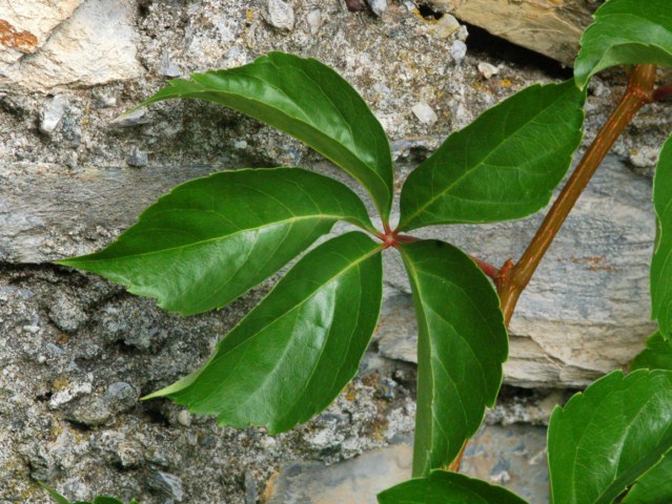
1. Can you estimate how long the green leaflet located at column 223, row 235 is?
8.1 centimeters
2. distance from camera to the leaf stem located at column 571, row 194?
38.4 centimeters
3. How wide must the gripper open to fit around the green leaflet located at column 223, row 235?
3.2 centimeters
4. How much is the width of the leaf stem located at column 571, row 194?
0.5 centimeters
